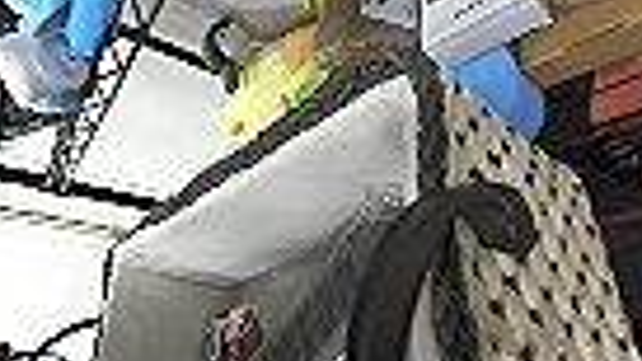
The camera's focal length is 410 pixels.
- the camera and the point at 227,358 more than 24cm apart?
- yes
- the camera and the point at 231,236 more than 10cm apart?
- yes
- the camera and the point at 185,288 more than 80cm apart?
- no
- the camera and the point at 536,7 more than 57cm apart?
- no
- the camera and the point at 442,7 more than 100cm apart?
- no
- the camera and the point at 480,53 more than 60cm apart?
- no
